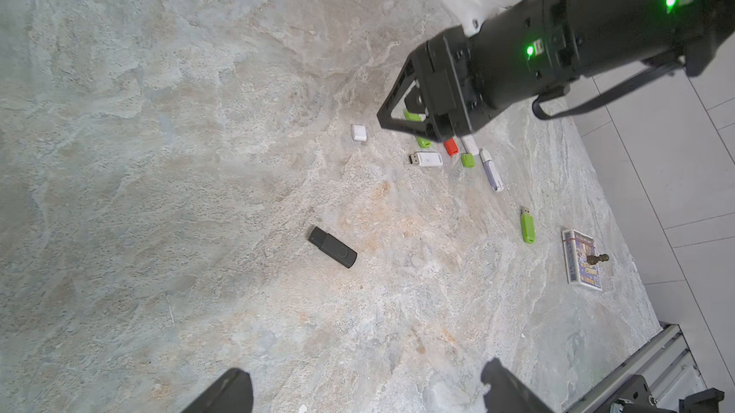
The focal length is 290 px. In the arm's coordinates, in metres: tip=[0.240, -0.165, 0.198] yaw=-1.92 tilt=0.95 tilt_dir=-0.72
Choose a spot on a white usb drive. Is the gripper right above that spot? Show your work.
White usb drive: pixel (427, 160)
Where the gripper would land: (274, 355)
Offset right in the image ≈ 0.173 m
Offset up in the image ≈ 0.223 m
Image right, in the arm's axes = (cos(yaw), sin(yaw)) = (cos(-1.92), sin(-1.92)) = (-0.342, -0.940)
Image up, in the arm's axes = (-sin(yaw), cos(yaw)) = (0.940, -0.342)
Move = offset right · image right + offset up · image up = 0.173 · (-0.342, -0.940) + 0.223 · (0.940, -0.342) = (0.150, -0.239) m
Goal = tip + move = (0.240, -0.165) + (0.150, -0.239) = (0.390, -0.404) m
Distance to move = √(0.150² + (-0.239)²) = 0.282 m
Lined up (within 0.02 m)? 0.282 ≥ 0.02, so no
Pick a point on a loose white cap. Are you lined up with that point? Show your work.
Loose white cap: pixel (358, 133)
Where the gripper would land: (274, 355)
Offset right in the image ≈ 0.071 m
Offset up in the image ≈ 0.232 m
Image right, in the arm's axes = (cos(yaw), sin(yaw)) = (cos(-1.92), sin(-1.92)) = (-0.342, -0.940)
Image up, in the arm's axes = (-sin(yaw), cos(yaw)) = (0.940, -0.342)
Move = offset right · image right + offset up · image up = 0.071 · (-0.342, -0.940) + 0.232 · (0.940, -0.342) = (0.194, -0.146) m
Goal = tip + move = (0.240, -0.165) + (0.194, -0.146) = (0.434, -0.311) m
Distance to move = √(0.194² + (-0.146)²) = 0.243 m
Lined up (within 0.02 m)? 0.243 ≥ 0.02, so no
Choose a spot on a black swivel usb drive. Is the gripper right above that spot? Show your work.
Black swivel usb drive: pixel (333, 246)
Where the gripper would land: (274, 355)
Offset right in the image ≈ 0.046 m
Offset up in the image ≈ 0.093 m
Image right, in the arm's axes = (cos(yaw), sin(yaw)) = (cos(-1.92), sin(-1.92)) = (-0.342, -0.940)
Image up, in the arm's axes = (-sin(yaw), cos(yaw)) = (0.940, -0.342)
Move = offset right · image right + offset up · image up = 0.046 · (-0.342, -0.940) + 0.093 · (0.940, -0.342) = (0.072, -0.075) m
Goal = tip + move = (0.240, -0.165) + (0.072, -0.075) = (0.312, -0.240) m
Distance to move = √(0.072² + (-0.075)²) = 0.104 m
Lined up (within 0.02 m)? 0.104 ≥ 0.02, so no
